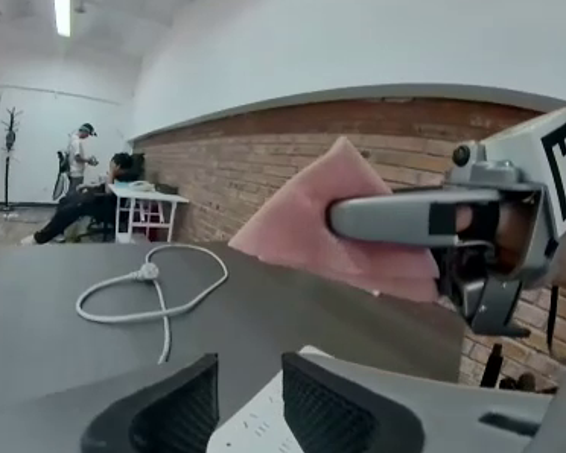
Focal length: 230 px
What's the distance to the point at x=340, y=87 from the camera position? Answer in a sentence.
In this image, the depth of the point at x=340, y=87 is roughly 33.0 inches.

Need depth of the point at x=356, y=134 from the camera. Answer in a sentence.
Seen from the camera, the point at x=356, y=134 lies at a depth of 36.9 inches.

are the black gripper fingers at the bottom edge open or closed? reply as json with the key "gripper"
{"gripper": "open"}

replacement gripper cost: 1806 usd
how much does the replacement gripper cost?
1806 usd

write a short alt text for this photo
a robot arm holds up a pink cloth over a grey table, with a brick wall and two people in the background.

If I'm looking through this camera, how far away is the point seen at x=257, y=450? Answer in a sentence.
The estimated depth of the point seen at x=257, y=450 from the camera is 5.7 inches.

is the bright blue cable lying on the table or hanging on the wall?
it's lying on the table, but the cable is white, not blue.

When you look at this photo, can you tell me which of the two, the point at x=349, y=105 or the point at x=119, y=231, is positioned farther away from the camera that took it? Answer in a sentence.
Comparing the point at x=119, y=231 and the point at x=349, y=105, the more distant object is the point at x=119, y=231.

